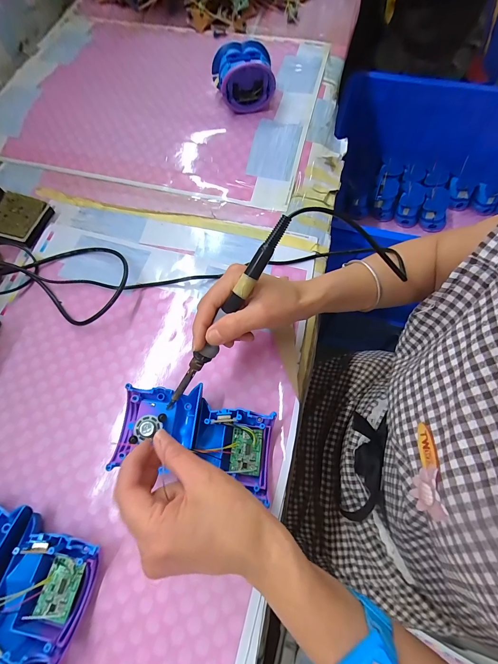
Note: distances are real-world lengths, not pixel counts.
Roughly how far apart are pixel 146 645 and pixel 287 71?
795 mm

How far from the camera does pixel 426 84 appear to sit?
67.6 cm

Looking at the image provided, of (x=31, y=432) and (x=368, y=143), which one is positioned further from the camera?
(x=368, y=143)

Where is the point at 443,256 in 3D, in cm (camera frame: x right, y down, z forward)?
(21.8, -8.5, 32.2)

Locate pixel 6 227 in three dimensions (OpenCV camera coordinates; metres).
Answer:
(-0.338, -0.146, 0.402)

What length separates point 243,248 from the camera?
393 mm

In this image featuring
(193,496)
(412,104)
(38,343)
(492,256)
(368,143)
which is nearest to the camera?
(193,496)

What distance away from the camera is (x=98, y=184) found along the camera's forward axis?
0.448 metres

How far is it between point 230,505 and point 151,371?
0.189m

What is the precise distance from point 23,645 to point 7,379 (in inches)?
9.75

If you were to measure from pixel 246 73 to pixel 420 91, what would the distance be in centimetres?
50.4

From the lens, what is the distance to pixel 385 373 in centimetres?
48.8

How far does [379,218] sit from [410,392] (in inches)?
28.38

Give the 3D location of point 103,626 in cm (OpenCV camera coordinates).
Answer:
(-13.1, 26.4, 25.9)

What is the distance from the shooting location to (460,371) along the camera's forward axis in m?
0.217

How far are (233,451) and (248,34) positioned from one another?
2.435 feet

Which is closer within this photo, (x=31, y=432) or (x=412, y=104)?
(x=31, y=432)

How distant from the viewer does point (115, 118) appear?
473 mm

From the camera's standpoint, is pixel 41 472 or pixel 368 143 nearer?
pixel 41 472

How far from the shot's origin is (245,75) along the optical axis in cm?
41.8

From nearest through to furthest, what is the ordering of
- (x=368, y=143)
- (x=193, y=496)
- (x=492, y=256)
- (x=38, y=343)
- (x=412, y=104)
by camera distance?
(x=193, y=496), (x=492, y=256), (x=38, y=343), (x=412, y=104), (x=368, y=143)

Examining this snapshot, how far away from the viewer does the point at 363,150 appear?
29.62 inches

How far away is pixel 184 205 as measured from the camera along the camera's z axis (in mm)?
428
